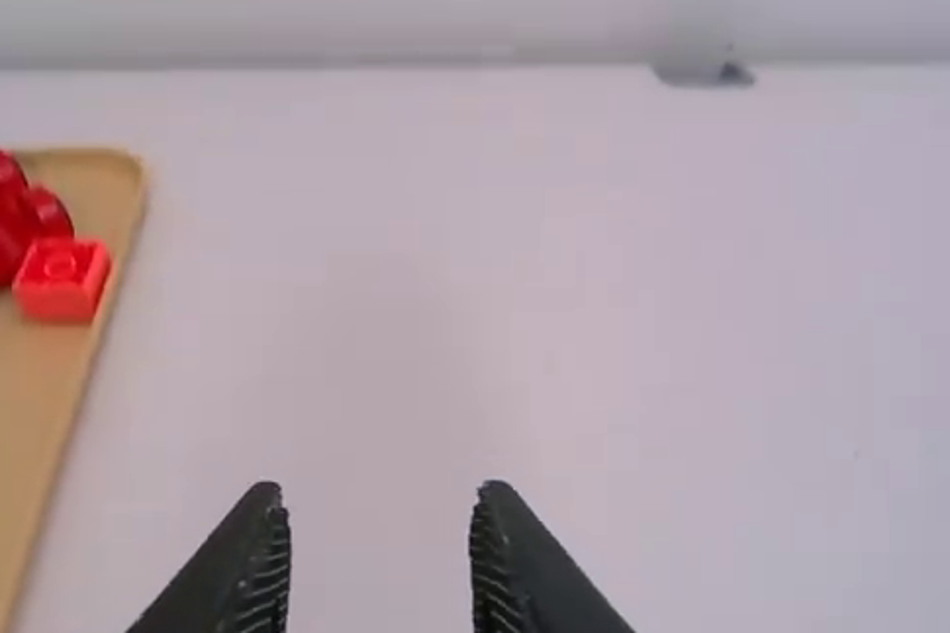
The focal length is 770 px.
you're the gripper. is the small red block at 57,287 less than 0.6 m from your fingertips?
yep
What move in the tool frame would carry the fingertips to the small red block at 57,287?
0.133 m to the left, 0.084 m down and 0.211 m forward
